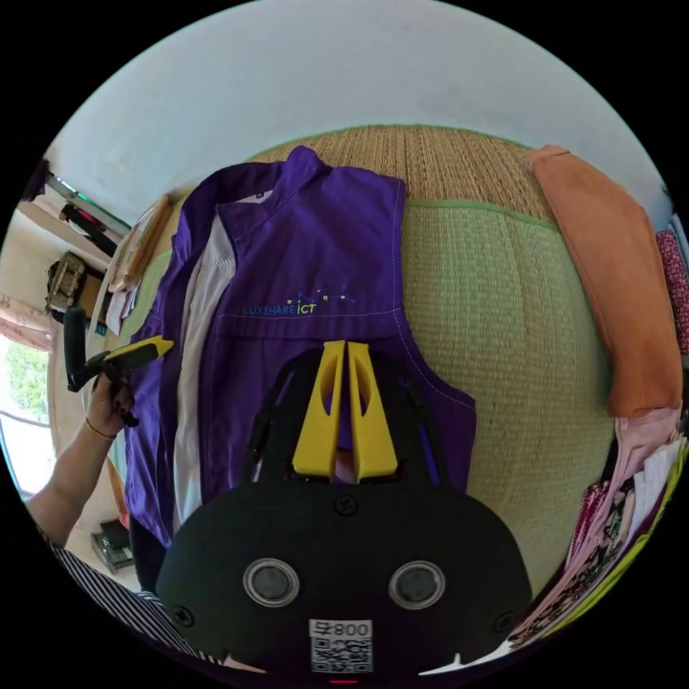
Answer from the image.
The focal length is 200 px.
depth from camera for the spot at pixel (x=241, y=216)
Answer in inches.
Roughly 10 in.
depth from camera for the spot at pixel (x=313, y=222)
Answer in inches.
Roughly 9 in.
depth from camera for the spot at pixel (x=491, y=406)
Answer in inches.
Roughly 6 in.
